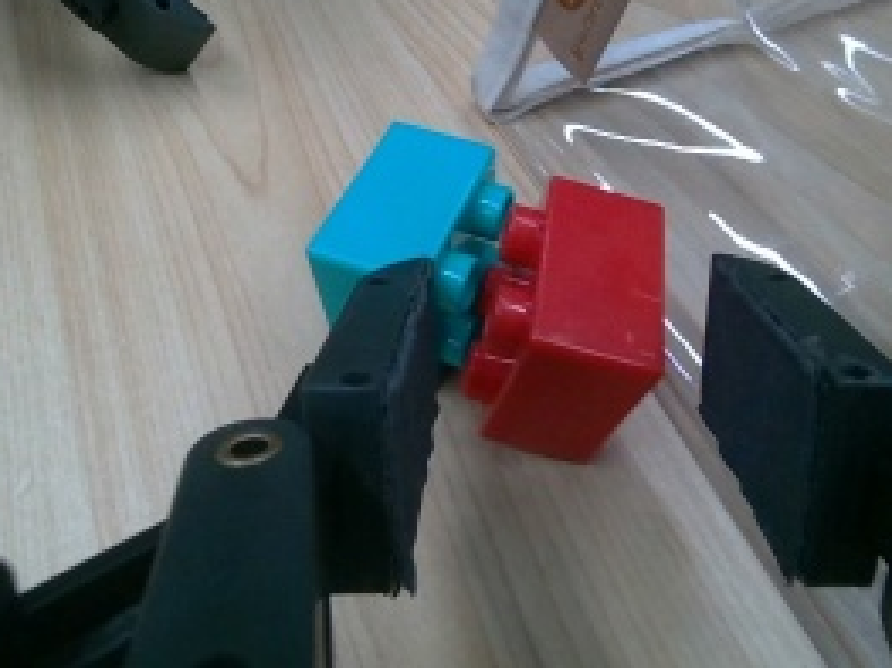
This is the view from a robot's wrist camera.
The red block near x=564, y=361 measures 2.3 cm across.
From where the picture was taken, the red block near x=564, y=361 is about 9.8 cm away.
